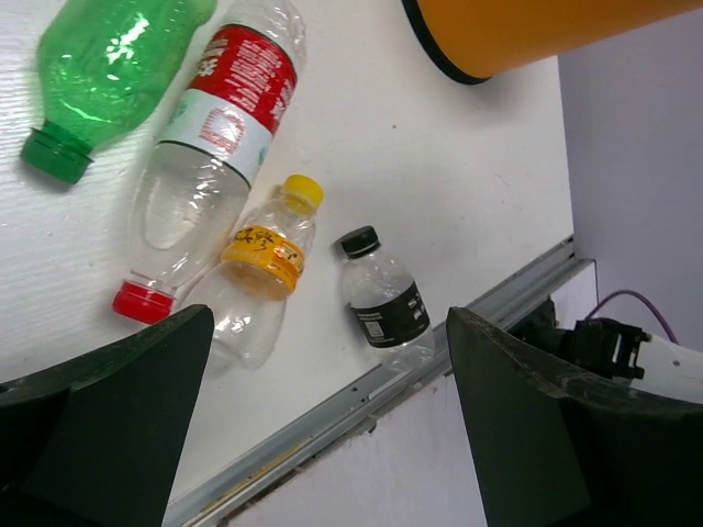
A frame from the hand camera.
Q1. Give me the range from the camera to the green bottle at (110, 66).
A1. 9.0 inches

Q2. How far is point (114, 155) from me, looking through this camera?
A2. 10.6 inches

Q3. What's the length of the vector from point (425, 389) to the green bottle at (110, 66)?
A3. 16.2 inches

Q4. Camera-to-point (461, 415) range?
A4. 20.8 inches

